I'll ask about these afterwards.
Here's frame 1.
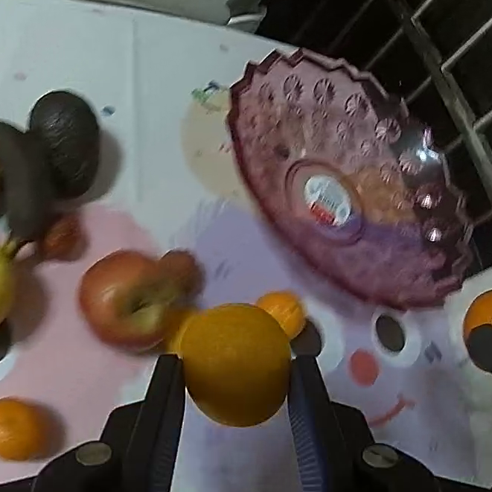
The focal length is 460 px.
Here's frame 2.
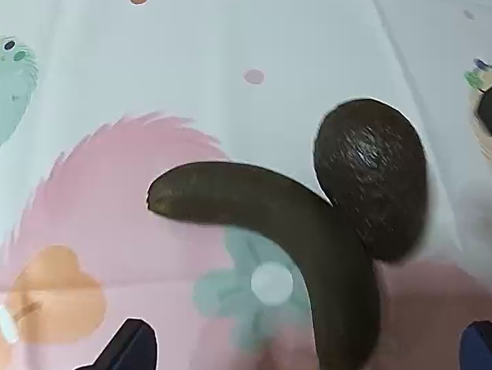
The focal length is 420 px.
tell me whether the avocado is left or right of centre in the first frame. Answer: left
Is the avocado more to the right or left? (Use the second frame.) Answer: right
